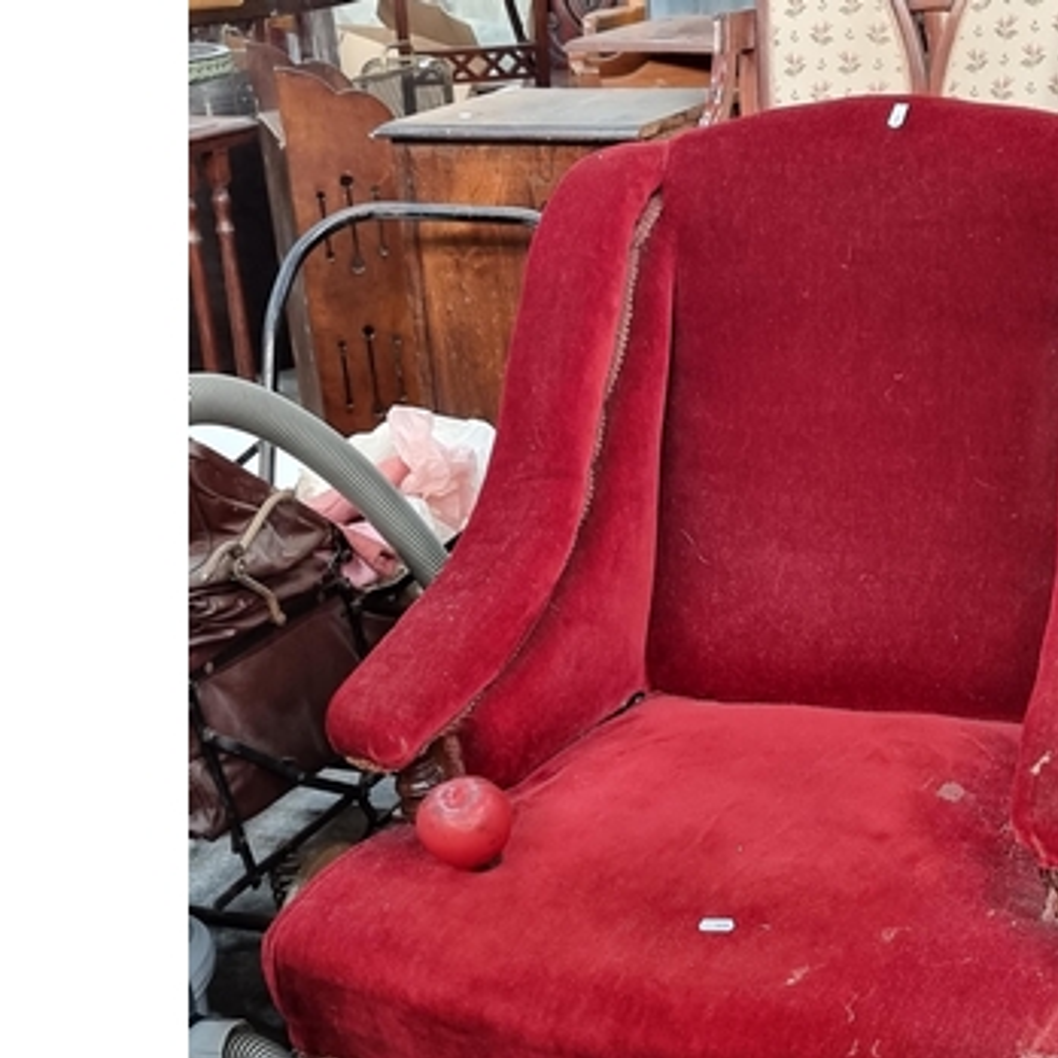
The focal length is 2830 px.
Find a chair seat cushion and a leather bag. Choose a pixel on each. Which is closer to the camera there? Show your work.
Chair seat cushion: at (734, 959), depth ≈ 199.7 cm
Leather bag: at (259, 639), depth ≈ 254.1 cm
Comparison: 199.7 < 254.1
Closer to the camera: chair seat cushion
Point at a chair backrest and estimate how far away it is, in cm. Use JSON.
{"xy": [892, 390], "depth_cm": 228.8}
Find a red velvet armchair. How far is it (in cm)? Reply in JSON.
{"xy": [795, 673], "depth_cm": 236.3}
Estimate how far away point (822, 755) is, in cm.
224.0
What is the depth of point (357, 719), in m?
2.177
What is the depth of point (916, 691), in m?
2.326
